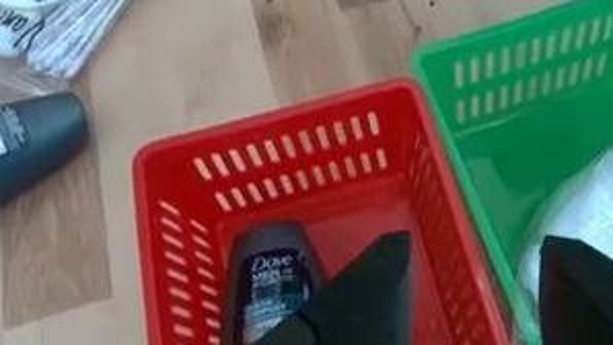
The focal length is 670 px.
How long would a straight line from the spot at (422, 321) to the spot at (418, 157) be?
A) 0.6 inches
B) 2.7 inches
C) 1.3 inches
B) 2.7 inches
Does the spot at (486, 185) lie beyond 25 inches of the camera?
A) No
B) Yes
A) No
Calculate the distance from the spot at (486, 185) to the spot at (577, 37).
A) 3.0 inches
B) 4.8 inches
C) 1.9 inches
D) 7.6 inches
A) 3.0 inches
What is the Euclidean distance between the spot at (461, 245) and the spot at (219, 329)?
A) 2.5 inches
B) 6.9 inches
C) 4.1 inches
C) 4.1 inches
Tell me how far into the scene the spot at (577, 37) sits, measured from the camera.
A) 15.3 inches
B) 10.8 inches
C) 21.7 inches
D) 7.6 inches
B) 10.8 inches
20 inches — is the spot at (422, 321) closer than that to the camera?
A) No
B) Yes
B) Yes
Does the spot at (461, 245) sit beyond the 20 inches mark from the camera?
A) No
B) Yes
A) No
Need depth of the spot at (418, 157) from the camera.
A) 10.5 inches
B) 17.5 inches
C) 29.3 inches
A) 10.5 inches
